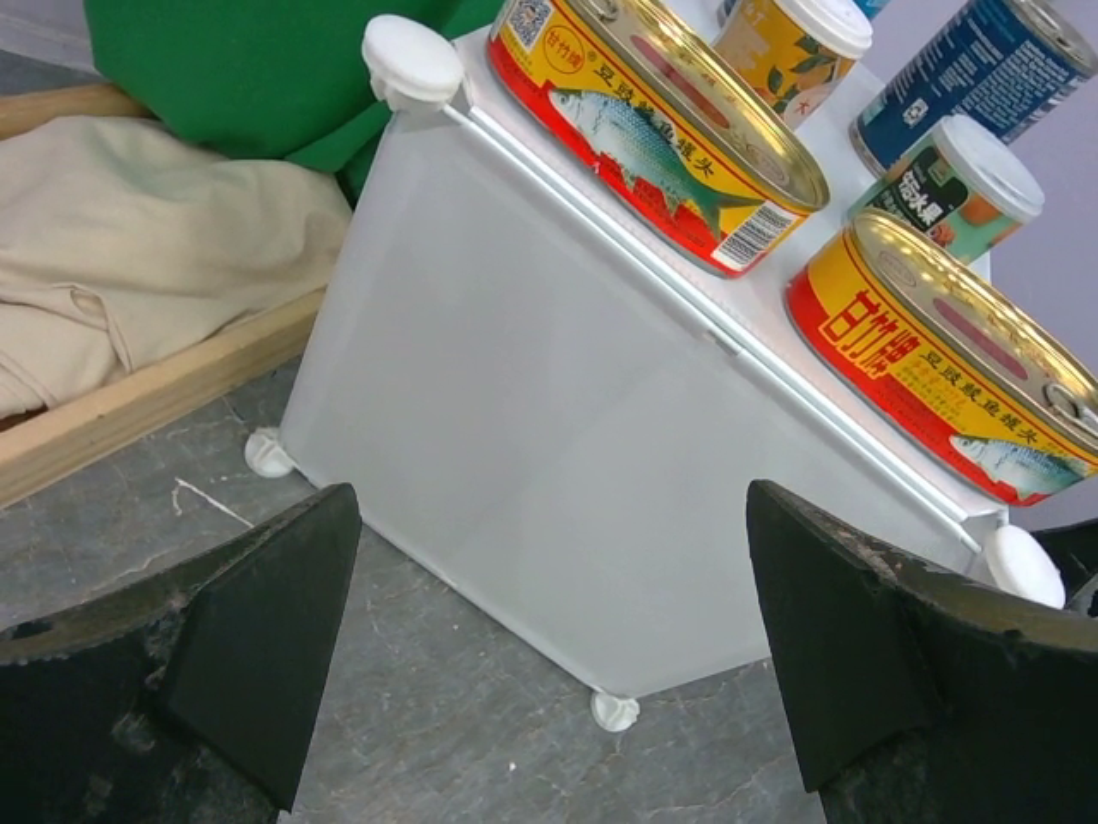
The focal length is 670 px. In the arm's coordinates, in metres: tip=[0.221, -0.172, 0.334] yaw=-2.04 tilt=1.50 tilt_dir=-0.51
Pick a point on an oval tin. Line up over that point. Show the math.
Oval tin: at (615, 76)
Where the gripper would land: (287, 732)
Error right in the image: about 0.016 m
Error up in the image: about 0.158 m
Image right, in the arm's axes = (cos(yaw), sin(yaw)) = (cos(-2.04), sin(-2.04)) = (-0.452, -0.892)
Image up, in the arm's axes = (-sin(yaw), cos(yaw)) = (0.892, -0.452)
Move = error right * image right + error up * image up = 0.016 * (-0.452, -0.892) + 0.158 * (0.892, -0.452) = (0.134, -0.086) m
Goal = tip + move = (0.221, -0.172) + (0.134, -0.086) = (0.355, -0.258) m
Distance to move = sqrt(0.134^2 + (-0.086)^2) = 0.159 m
Lined up before the move (within 0.02 m)? 0.159 >= 0.02, so no
